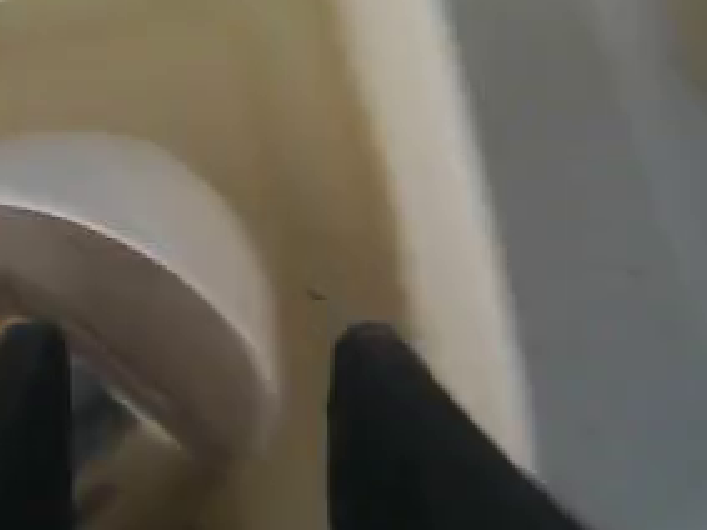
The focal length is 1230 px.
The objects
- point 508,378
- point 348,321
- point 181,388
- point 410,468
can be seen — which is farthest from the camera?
point 348,321

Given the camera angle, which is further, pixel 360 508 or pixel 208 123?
pixel 208 123

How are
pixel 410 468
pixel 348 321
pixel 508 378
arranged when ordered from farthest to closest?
pixel 348 321, pixel 508 378, pixel 410 468

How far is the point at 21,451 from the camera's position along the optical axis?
91mm

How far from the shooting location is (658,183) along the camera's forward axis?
0.374 metres

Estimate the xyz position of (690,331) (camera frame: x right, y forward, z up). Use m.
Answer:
(0.091, 0.361, -0.017)

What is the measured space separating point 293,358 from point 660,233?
0.362ft

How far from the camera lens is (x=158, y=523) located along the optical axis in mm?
285

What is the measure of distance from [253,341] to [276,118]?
0.416ft

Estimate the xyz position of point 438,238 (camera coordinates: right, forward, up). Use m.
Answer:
(0.016, 0.245, 0.005)

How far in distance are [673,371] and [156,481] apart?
0.500ft

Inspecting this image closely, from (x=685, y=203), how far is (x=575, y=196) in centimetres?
3.0

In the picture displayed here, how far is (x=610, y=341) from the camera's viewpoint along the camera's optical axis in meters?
0.361

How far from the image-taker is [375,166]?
1.111 feet

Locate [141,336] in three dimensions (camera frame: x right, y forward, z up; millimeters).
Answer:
(-46, 268, -16)

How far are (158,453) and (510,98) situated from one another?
167 millimetres

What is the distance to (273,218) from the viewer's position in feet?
1.201

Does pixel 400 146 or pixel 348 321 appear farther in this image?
pixel 348 321

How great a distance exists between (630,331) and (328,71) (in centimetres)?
11.1

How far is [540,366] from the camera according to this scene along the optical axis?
0.359 metres

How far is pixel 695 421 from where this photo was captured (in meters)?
0.354

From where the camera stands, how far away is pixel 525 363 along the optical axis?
14.11 inches

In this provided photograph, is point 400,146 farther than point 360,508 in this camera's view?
Yes
